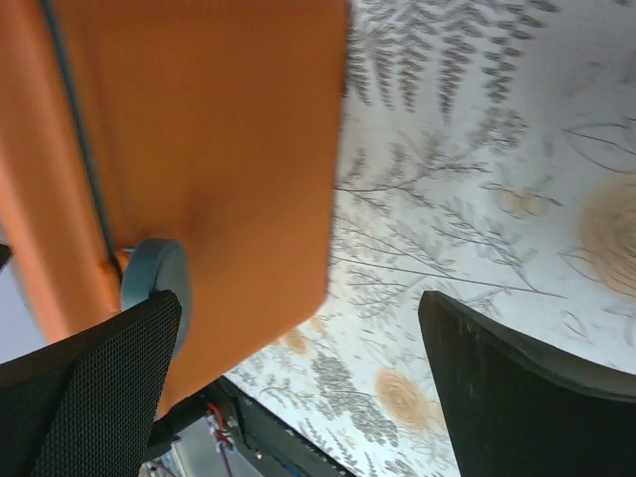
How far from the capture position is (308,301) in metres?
0.276

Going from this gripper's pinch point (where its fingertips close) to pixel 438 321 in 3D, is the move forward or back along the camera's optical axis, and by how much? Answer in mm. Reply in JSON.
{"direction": "back", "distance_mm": 20}

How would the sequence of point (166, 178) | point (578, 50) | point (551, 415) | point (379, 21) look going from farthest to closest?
point (379, 21), point (166, 178), point (578, 50), point (551, 415)

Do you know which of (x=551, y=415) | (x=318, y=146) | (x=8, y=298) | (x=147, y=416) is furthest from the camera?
(x=8, y=298)

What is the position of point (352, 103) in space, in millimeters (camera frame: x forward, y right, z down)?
(215, 17, -67)

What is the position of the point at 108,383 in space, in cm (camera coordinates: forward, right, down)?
(9.2, -4.6, 3.2)

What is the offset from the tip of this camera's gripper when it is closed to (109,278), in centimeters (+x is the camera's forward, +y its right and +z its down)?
(0.6, -7.0, -0.5)

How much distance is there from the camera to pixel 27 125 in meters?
0.120

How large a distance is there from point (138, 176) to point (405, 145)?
11.7 cm

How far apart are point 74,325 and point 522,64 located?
189 mm

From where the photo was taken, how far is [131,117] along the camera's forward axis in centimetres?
14.2

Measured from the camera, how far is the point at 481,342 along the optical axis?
0.324 ft

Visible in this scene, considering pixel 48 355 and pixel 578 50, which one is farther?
pixel 578 50

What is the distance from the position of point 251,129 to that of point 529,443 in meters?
0.149

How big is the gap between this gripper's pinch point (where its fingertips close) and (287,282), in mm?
101

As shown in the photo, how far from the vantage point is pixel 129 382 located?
10.2 cm

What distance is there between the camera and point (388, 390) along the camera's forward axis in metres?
0.275

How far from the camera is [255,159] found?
191 millimetres

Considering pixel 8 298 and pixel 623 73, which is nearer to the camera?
pixel 623 73

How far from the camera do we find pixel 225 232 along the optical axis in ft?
0.637

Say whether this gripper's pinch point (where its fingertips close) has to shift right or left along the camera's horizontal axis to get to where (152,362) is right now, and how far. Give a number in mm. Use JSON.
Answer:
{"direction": "left", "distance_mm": 40}

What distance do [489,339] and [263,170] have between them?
0.429ft

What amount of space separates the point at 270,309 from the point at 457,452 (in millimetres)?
148

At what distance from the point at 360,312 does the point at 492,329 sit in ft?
0.557

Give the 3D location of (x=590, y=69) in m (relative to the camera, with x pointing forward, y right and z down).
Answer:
(0.138, 0.086, -0.053)

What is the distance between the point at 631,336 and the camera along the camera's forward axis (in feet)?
0.514
